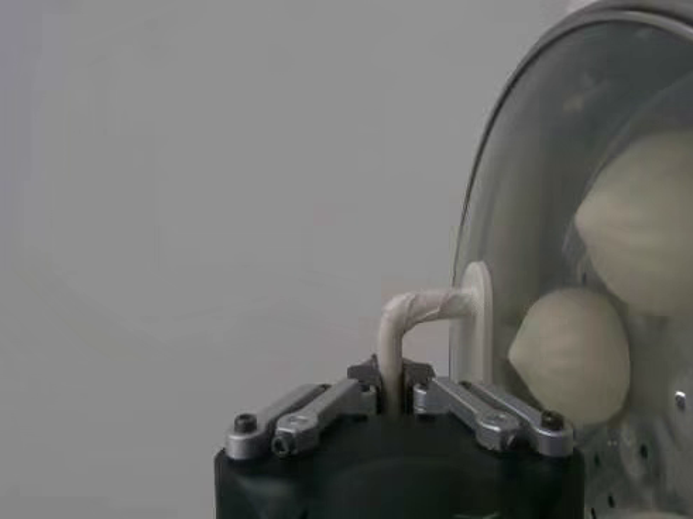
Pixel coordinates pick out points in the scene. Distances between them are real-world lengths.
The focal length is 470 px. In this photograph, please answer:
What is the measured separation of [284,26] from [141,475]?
1.665 feet

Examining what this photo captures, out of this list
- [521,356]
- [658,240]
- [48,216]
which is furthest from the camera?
[48,216]

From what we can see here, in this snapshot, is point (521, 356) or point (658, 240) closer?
point (658, 240)

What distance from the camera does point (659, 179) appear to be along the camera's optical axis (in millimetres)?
174

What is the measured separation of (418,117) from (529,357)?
0.329 metres

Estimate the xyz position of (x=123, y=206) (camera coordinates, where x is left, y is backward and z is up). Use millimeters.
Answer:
(236, -498, 56)

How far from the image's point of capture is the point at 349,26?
1.661ft

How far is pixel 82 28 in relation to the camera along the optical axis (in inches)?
19.40

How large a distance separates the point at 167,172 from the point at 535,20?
443mm

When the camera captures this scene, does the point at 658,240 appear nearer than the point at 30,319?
Yes

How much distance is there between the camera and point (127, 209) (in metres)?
0.498

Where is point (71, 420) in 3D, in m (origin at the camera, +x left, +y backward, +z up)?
(0.293, -0.499, -0.172)

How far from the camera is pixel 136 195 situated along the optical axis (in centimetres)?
49.8

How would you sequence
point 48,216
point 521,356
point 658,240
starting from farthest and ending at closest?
point 48,216 → point 521,356 → point 658,240

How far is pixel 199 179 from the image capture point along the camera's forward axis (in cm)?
50.1

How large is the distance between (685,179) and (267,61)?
0.435 meters

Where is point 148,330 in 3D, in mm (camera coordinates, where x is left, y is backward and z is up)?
(211, -501, -76)

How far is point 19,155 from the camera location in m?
0.492

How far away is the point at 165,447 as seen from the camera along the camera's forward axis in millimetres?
502

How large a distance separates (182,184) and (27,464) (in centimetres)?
34.0

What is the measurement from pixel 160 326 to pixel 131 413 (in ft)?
0.323

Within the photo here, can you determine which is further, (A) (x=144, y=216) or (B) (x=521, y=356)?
(A) (x=144, y=216)

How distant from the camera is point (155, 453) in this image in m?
0.501
